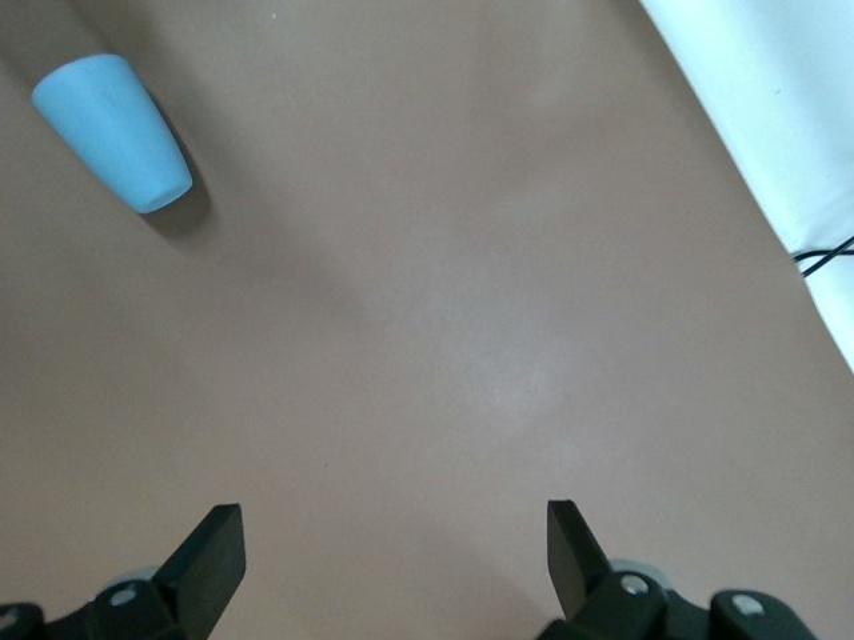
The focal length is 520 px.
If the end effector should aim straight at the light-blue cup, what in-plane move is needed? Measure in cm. left by 23.7 cm, up by 19.7 cm
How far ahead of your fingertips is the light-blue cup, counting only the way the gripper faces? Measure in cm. approx. 24.6 cm
